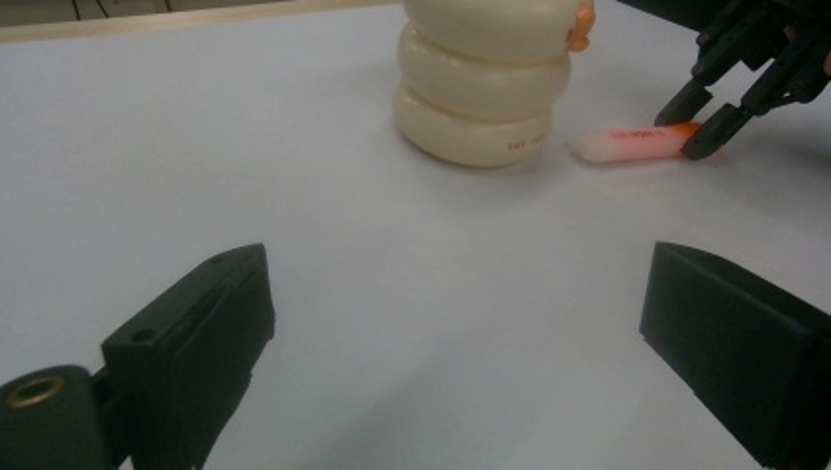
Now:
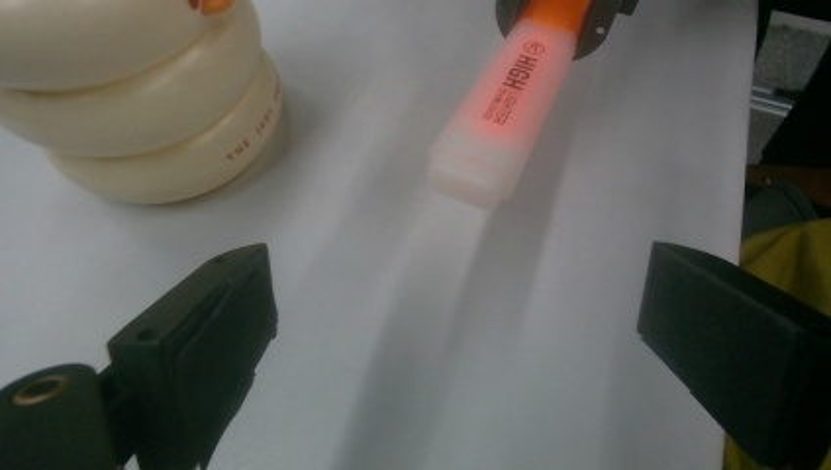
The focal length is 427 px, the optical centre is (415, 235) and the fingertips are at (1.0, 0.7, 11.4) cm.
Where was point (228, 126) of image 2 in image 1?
[520, 126]
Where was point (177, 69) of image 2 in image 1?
[512, 74]
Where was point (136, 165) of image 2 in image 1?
[452, 120]
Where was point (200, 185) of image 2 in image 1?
[479, 156]
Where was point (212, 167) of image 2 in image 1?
[495, 148]
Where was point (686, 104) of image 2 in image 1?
out of view
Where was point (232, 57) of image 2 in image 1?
[544, 89]
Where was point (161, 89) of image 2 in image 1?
[497, 79]
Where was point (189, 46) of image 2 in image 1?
[533, 64]
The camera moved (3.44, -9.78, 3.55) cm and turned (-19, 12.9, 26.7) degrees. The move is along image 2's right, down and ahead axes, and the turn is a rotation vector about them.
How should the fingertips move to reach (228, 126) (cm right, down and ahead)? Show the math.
Same point in image 1: (520, 126)
Lens distortion: small
Without the rotation = (520, 126) rotated by (19, -12.9, -26.7) degrees = (329, -58)
Parallax in y = -58 - 126 = -184 px
Pixels from centre = -58 - 235 = -293 px
Depth = (focal length * move down - pixels from centre * move ahead) / parallax = (427 * (-9.78) - (-293) * 3.55) / (-184) = (-4176.06 - (-1040.15)) / (-184) = -3135.91 / (-184) = 17.0 cm
Right of the camera = (x - centre x) * depth / focal length = (228 - 415) * 17.0 / 427 = -7.4 cm
Down from the camera = (y - centre y) * depth / focal length = (126 - 235) * 17.0 / 427 = -4.3 cm
Offset = (right, down, depth) - fingertips = (-7.4, -4.3, 17.0) - (1.0, 0.7, 11.4) = (-8.4, -5.0, 5.6) cm
Between the fingers? no
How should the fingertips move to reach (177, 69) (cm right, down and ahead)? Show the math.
Same point in image 1: (512, 74)
Lens distortion: small
Without the rotation = (512, 74) rotated by (19, -12.9, -26.7) degrees = (290, -123)
Parallax in y = -123 - 69 = -192 px
Pixels from centre = -123 - 235 = -358 px
Depth = (focal length * move down - pixels from centre * move ahead) / parallax = (427 * (-9.78) - (-358) * 3.55) / (-192) = (-4176.06 - (-1270.9)) / (-192) = -2905.16 / (-192) = 15.1 cm
Right of the camera ≈ -8.5 cm
Down from the camera ≈ -6.0 cm
Offset = (right, down, depth) - fingertips = (-8.5, -6.0, 15.1) - (1.0, 0.7, 11.4) = (-9.5, -6.7, 3.7) cm
Between the fingers? no
